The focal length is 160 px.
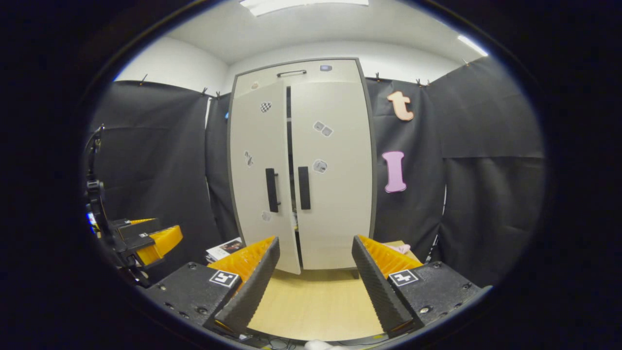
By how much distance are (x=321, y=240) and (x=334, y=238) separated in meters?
0.043

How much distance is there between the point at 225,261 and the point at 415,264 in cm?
13.8

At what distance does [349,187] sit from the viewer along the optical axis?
18.78 inches

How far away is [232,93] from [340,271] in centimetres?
106.9

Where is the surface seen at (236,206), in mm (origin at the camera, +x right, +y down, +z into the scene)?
(-283, 120, 526)

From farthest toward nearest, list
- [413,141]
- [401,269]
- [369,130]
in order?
[413,141] > [369,130] > [401,269]

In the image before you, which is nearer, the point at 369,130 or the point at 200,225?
the point at 369,130

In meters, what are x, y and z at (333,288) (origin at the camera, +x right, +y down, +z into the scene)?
(0.089, 0.535, 0.501)

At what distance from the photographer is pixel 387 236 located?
1025 mm

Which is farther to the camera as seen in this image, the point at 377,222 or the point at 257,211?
the point at 377,222

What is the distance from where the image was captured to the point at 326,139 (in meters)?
0.462

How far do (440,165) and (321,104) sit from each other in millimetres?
1040

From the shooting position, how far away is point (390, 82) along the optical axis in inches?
35.17

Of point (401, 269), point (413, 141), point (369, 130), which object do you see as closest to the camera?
point (401, 269)

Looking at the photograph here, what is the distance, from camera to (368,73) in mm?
923

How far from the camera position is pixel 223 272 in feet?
0.216

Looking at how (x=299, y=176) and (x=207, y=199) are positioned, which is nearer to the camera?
(x=299, y=176)

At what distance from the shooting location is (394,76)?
2.868 feet

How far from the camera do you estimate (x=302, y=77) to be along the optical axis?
0.477 metres

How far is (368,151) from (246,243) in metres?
0.601

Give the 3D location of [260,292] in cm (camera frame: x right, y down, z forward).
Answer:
(-3.7, 9.2, 7.7)

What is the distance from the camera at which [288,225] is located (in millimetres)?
462

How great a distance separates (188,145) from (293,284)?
1.197 metres
